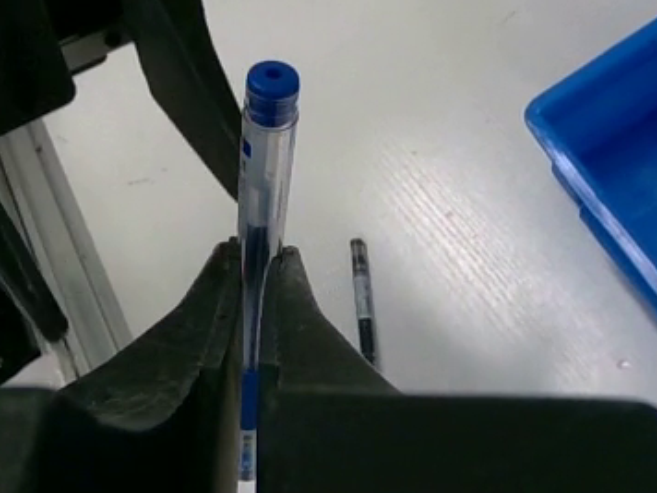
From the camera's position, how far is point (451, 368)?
0.470m

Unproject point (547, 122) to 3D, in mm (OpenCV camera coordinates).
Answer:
(122, -70, 407)

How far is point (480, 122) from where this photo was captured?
1.674 ft

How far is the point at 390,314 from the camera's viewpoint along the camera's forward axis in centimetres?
49.6

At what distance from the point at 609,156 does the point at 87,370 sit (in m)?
0.420

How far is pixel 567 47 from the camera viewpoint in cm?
50.1

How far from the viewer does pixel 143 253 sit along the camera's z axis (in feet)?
1.955

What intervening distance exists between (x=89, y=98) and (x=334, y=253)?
1.046 feet

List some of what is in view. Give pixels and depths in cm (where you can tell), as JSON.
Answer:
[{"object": "thin blue pen", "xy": [266, 165], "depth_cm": 12.1}, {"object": "dark pen", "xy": [362, 300], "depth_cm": 50.1}, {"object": "glossy blue tray", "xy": [563, 141]}]

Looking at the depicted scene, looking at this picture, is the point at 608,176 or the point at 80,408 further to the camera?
the point at 608,176

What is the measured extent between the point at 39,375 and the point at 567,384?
1.338 feet

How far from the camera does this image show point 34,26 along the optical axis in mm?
190

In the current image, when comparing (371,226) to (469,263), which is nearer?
(469,263)

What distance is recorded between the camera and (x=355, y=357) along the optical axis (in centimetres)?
9.1

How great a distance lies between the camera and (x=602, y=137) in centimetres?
46.3

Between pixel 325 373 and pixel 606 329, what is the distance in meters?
0.392

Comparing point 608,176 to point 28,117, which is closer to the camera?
point 28,117

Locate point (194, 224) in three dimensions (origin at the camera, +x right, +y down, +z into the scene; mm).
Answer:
(-109, -18, 584)
